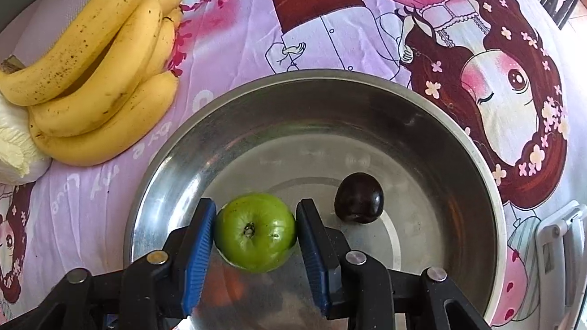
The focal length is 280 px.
Fingers open to 0.02 m. Is the green apple too wide for them? Write 1 for yes and 0 for no.
1
Against the dark plum, is the green apple positioned right or left in this shot?
left
